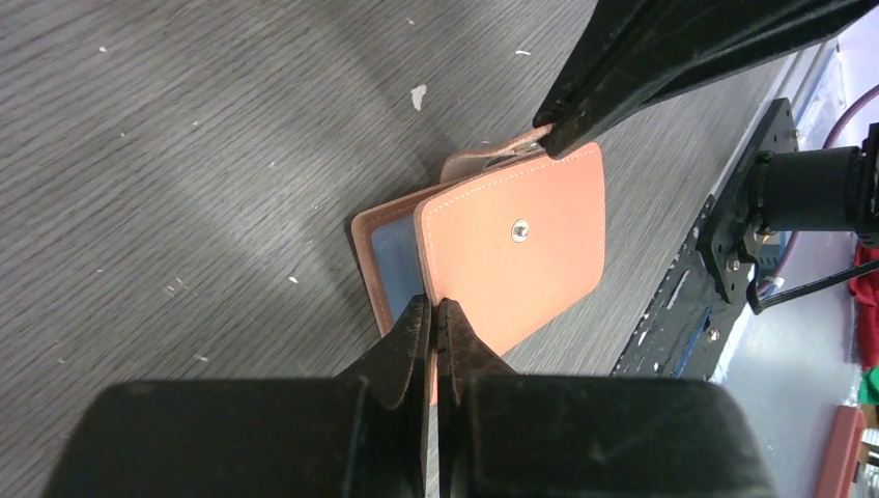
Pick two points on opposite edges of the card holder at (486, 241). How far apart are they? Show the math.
True size ≈ 7.7 cm
Edge pixels: (463, 152), (519, 341)
Size in the image = √((519 − 463)² + (341 − 152)²) = 197 px
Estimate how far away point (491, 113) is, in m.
0.19
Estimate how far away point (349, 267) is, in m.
0.16
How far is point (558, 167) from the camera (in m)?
0.17
